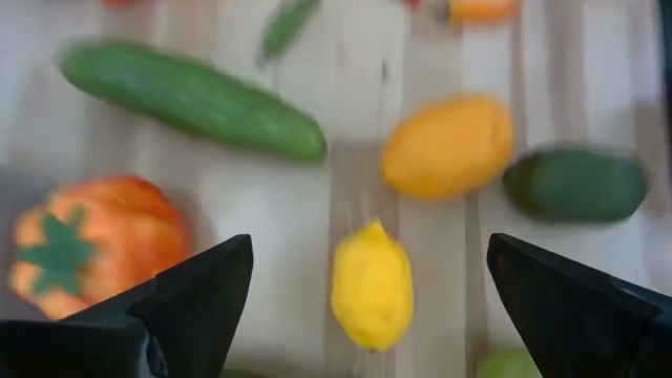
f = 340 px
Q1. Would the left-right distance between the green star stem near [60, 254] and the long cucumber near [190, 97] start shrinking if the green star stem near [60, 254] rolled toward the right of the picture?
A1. Yes.

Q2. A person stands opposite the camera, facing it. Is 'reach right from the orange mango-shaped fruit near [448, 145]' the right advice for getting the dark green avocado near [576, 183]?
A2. No.

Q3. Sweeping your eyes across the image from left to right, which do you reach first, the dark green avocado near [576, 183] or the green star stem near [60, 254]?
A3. The green star stem.

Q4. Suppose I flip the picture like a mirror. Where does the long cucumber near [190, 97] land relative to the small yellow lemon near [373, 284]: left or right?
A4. Right.

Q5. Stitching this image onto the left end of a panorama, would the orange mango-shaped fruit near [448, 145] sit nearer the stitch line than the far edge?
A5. Yes.

